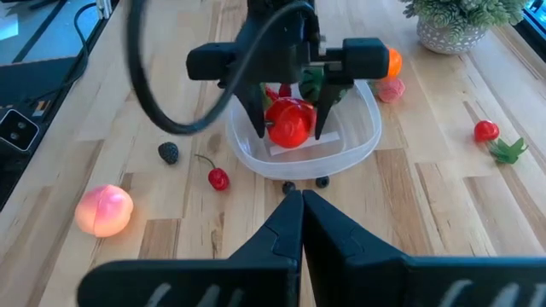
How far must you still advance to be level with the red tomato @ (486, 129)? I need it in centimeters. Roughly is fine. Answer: 22
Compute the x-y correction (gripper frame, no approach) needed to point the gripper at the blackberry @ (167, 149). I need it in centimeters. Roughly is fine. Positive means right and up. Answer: -15, -6
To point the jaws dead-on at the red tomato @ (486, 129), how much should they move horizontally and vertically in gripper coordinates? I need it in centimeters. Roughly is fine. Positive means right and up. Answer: +24, -3
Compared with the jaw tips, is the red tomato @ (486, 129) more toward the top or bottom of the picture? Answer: top
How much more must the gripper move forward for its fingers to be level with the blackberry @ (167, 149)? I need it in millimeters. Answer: 225
